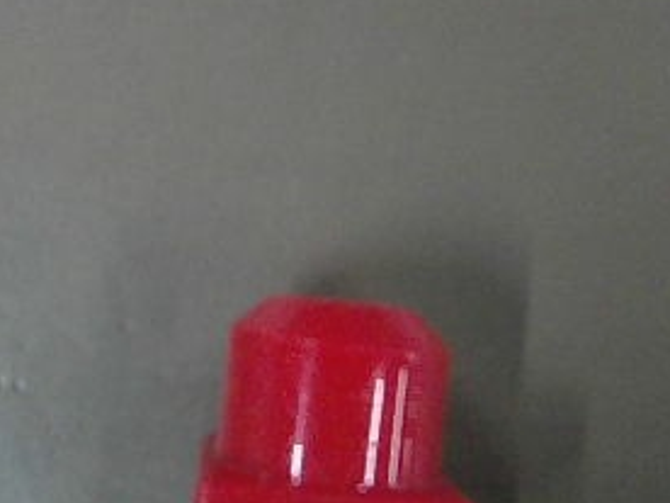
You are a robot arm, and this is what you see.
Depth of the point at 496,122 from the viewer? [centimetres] 15.4 centimetres
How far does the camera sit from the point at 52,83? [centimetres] 15.2 centimetres
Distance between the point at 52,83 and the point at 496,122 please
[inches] 2.4 inches
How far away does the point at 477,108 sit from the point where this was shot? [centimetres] 15.4 centimetres
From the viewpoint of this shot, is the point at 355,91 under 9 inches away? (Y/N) Y
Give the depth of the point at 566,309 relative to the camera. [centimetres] 15.5 centimetres
